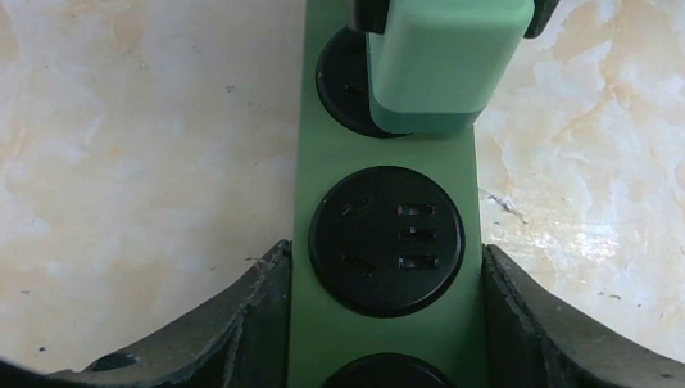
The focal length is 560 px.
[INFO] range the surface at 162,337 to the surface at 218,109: 10.1 centimetres.
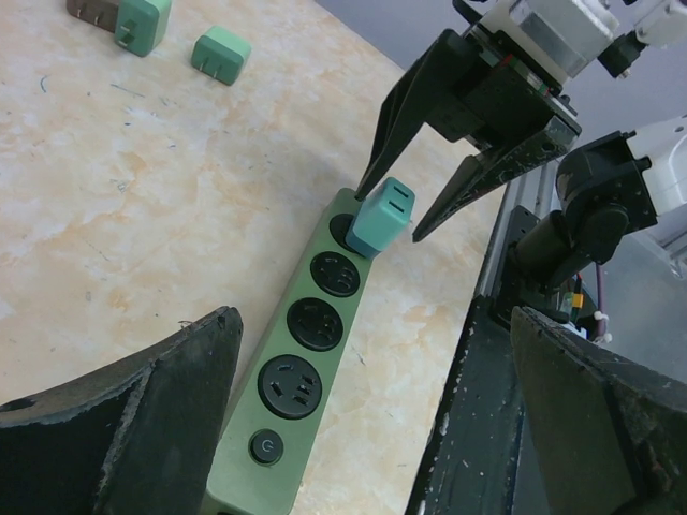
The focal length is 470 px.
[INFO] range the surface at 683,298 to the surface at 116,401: 76.5 centimetres.
